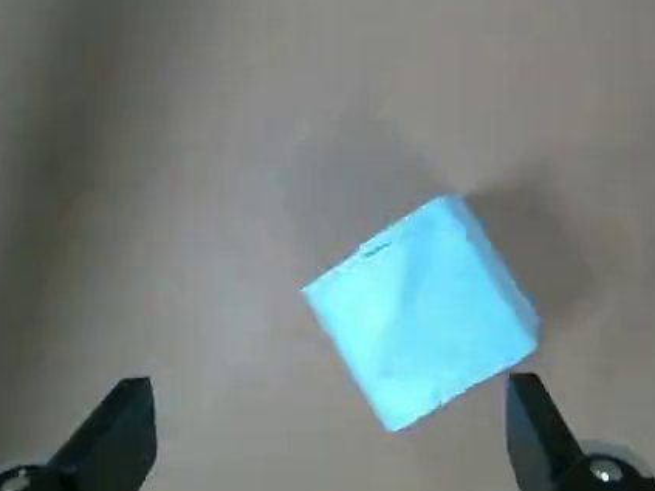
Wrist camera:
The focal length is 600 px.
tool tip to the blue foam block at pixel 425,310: 57 mm
